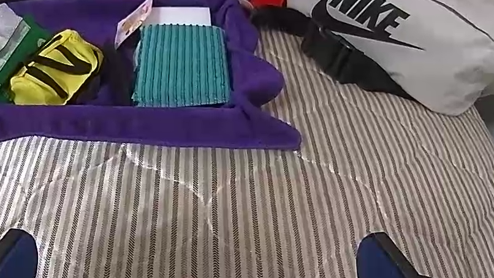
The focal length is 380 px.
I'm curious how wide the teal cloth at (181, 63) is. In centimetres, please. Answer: 8.7 cm
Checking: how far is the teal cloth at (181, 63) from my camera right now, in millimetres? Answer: 352 mm
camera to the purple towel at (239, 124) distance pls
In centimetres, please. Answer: 32.6 cm
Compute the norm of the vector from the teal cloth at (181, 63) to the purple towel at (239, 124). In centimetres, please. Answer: 8.1 cm
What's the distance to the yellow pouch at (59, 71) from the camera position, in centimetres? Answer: 36.5 cm
